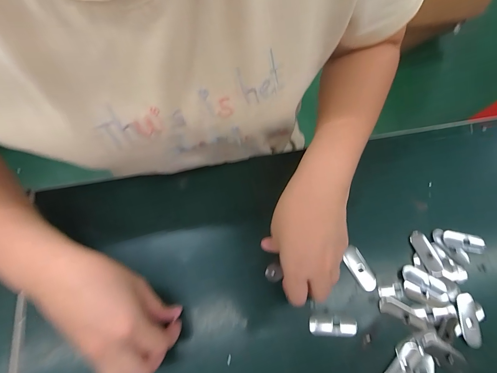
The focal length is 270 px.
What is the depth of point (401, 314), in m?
0.29
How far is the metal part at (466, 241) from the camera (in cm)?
31.9
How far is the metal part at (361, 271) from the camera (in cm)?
30.7
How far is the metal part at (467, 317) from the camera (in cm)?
29.3
